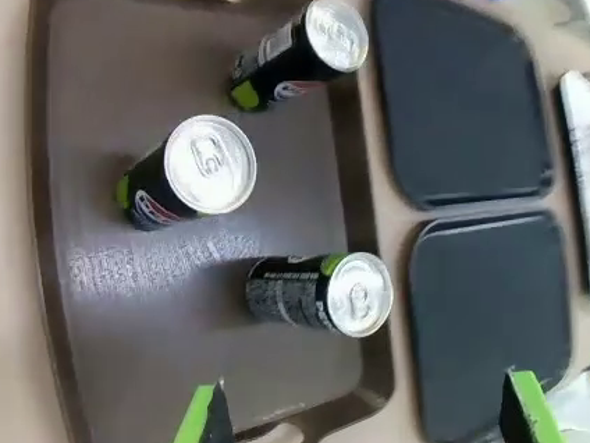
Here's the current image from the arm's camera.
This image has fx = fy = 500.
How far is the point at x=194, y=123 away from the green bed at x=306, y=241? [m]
This photo doesn't show any green bed.
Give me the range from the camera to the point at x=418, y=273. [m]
0.503 meters
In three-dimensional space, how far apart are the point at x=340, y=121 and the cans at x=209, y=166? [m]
0.222 meters
